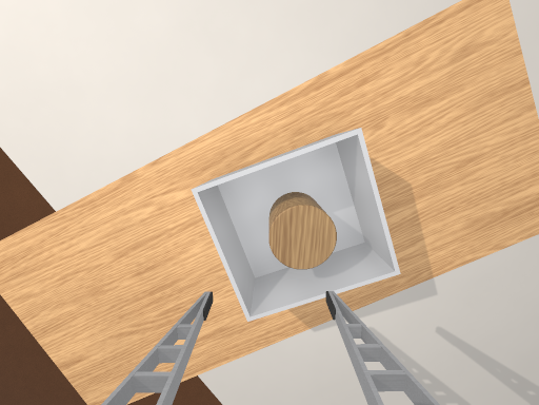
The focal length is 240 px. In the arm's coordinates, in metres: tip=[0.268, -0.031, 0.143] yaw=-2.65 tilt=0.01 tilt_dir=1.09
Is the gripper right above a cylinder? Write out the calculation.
Cylinder: at (300, 231)
Where the gripper would land: (270, 225)
Error right in the picture ≈ 0.025 m
Error up in the picture ≈ 0.014 m (measured parallel to the ground, though from here the point appears below the landing spot)
Picture right, in the arm's axes = (cos(yaw), sin(yaw)) = (cos(-2.65), sin(-2.65)) = (-0.882, -0.472)
Picture up, in the arm's axes = (-sin(yaw), cos(yaw)) = (0.472, -0.882)
Move = error right * picture right + error up * picture up = 0.025 * (-0.882, -0.472) + 0.014 * (0.472, -0.882) = (-0.015, -0.024) m
Goal = tip + move = (0.268, -0.031) + (-0.015, -0.024) = (0.253, -0.055) m
Distance to move = sqrt((-0.015)^2 + (-0.024)^2) = 0.028 m
Lined up (within 0.02 m)? 0.028 >= 0.02, so no
